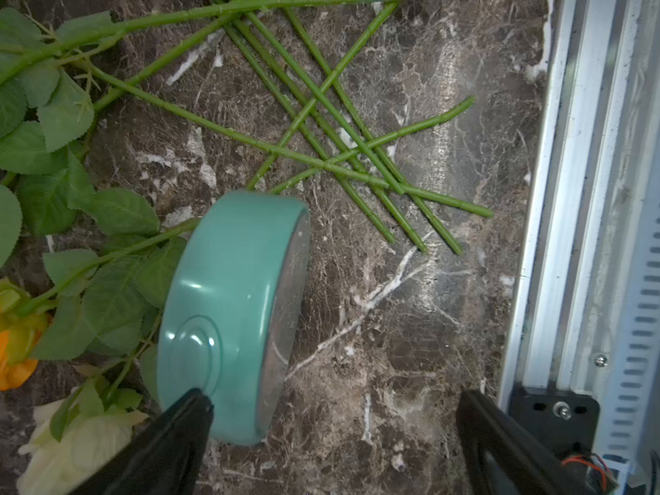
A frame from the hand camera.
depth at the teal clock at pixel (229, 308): 0.109m.
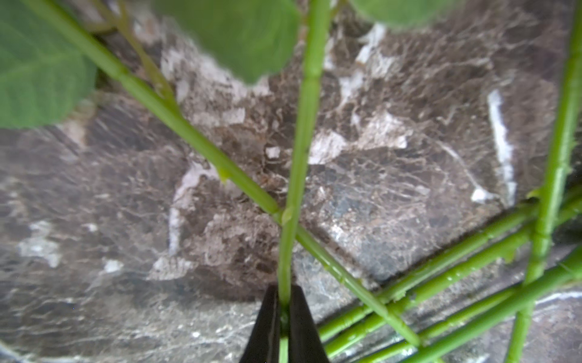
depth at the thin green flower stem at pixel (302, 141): 0.075m.
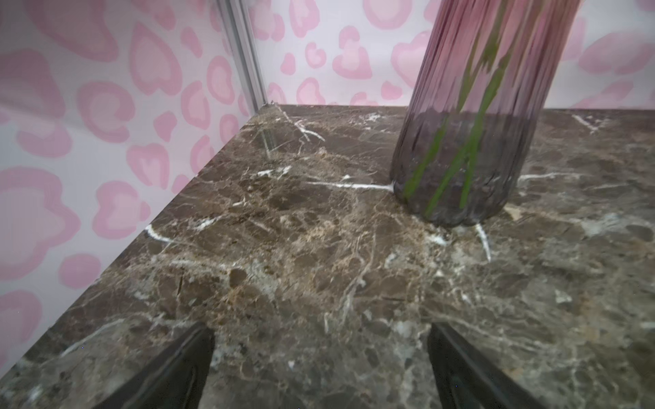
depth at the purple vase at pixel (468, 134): 0.154m.
